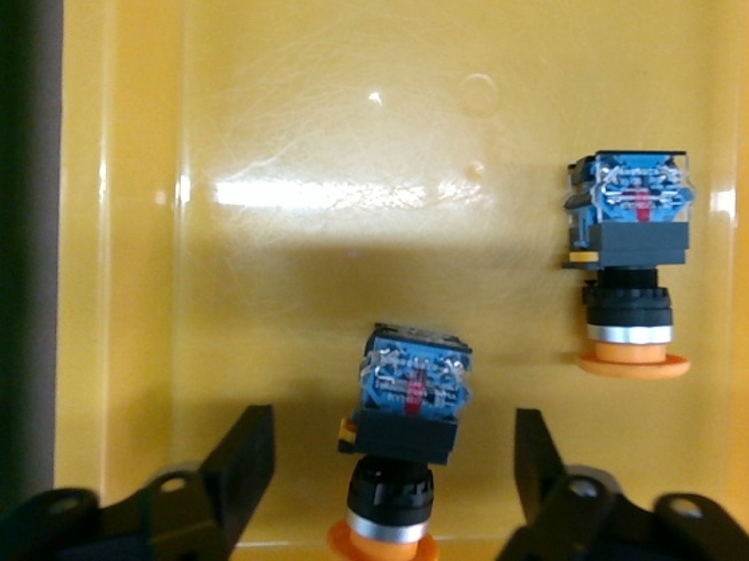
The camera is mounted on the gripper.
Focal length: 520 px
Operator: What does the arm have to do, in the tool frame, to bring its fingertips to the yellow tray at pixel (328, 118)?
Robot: Left 2.7 cm, up 10.1 cm and forward 3.8 cm.
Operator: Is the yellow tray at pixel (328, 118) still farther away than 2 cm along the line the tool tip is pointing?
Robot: Yes.
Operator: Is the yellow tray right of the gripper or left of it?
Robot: Left.
